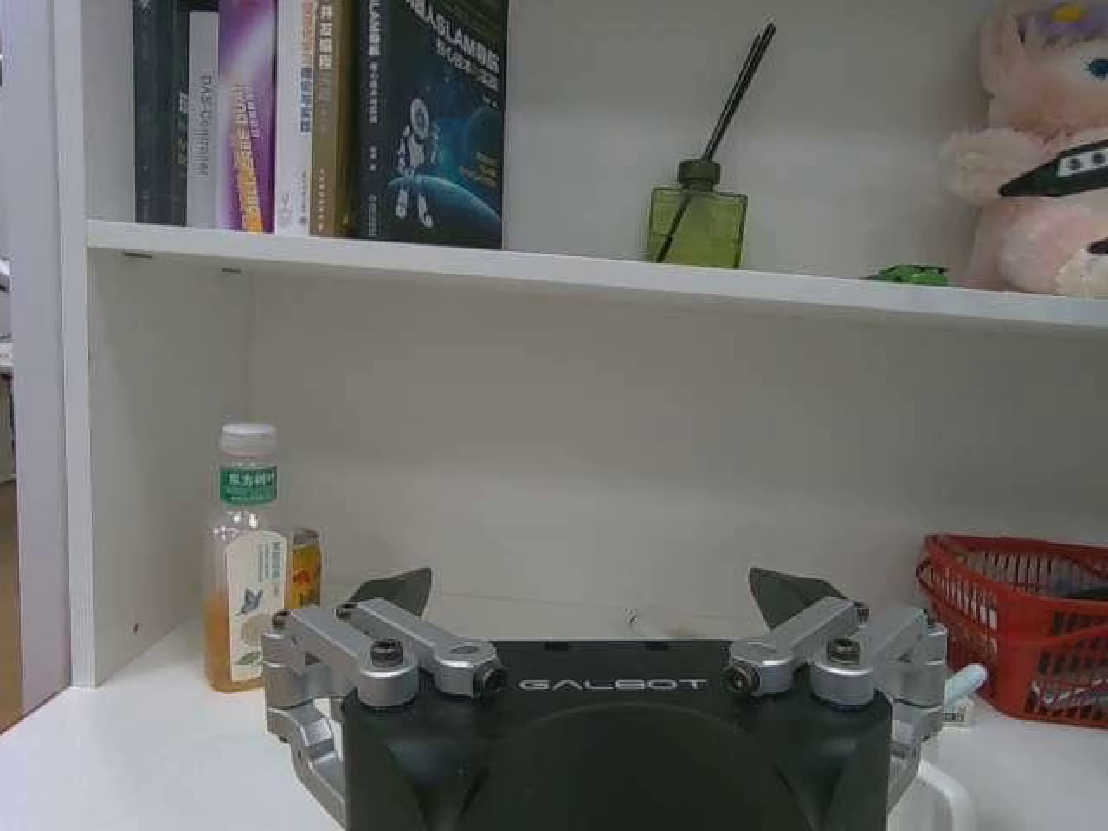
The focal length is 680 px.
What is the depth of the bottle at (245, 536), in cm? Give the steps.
Actual span ~ 20.2 cm
Edges: (245, 425), (245, 688)
Span in the image = 688 - 425 = 263 px
Distance from the camera = focal length * actual span / span in the image = 680 * 20.2 / 263 = 52.2 cm
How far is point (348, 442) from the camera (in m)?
0.719
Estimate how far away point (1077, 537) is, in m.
0.710
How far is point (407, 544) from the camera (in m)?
0.733
